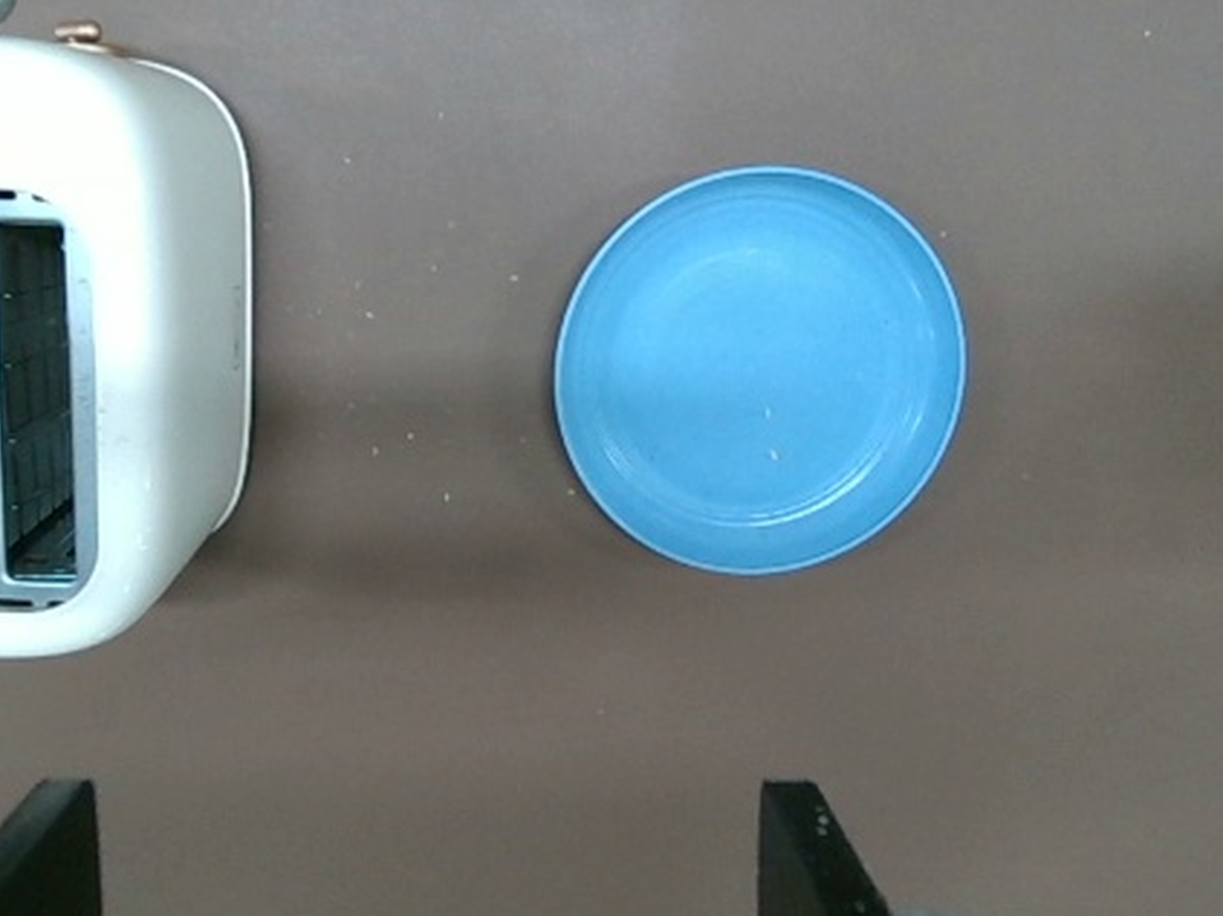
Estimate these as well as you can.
(1) Sweeping sideways from the photo's centre, which direction gets you to the edge without ever passing the white toaster, left or right?
Solution: right
(2) Suppose a toy car drives from the white toaster straight to the photo's right side. Does it have to cross the middle of the photo?
Solution: yes
